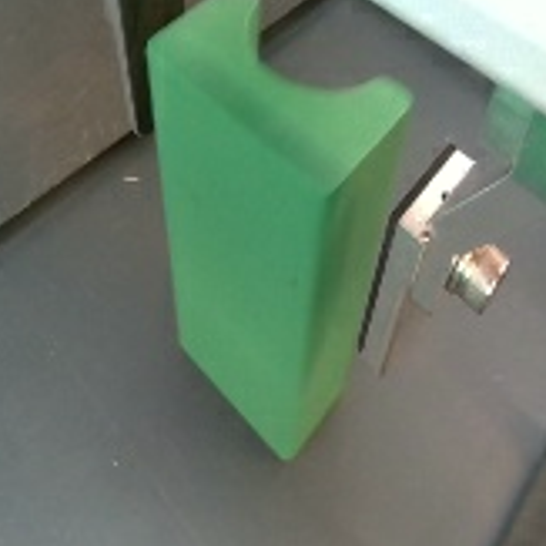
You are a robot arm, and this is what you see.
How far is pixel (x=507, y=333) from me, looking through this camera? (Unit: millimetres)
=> It's 222 millimetres away.
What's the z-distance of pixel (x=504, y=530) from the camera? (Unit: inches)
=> 7.1 inches or so.
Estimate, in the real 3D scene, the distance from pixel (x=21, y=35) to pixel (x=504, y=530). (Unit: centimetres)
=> About 24.4 centimetres apart.
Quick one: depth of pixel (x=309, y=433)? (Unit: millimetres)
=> 189 millimetres, roughly.
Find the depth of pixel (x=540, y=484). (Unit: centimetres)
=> About 18.3 centimetres from the camera.
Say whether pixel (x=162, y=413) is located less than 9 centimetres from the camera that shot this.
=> No
